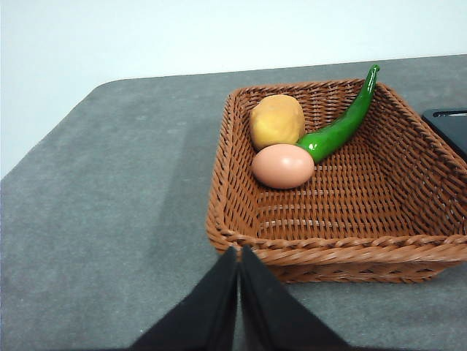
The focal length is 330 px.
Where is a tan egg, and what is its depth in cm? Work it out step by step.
Location: (284, 165)
Edge pixels: (251, 166), (314, 166)
Apparent size = 314 - 251 = 63 px
Real size: about 6.0 cm
Distance = focal length * real size / apparent size = 330 * 6.0 / 63 = 31.4 cm
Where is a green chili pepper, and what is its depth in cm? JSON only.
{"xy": [339, 124], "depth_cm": 37.2}
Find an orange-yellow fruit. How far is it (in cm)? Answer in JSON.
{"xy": [277, 121], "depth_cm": 34.6}
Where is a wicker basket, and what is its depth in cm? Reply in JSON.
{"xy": [343, 245], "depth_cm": 19.7}
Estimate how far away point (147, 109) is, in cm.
56.0
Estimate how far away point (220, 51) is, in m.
0.675
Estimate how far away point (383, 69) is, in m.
0.650
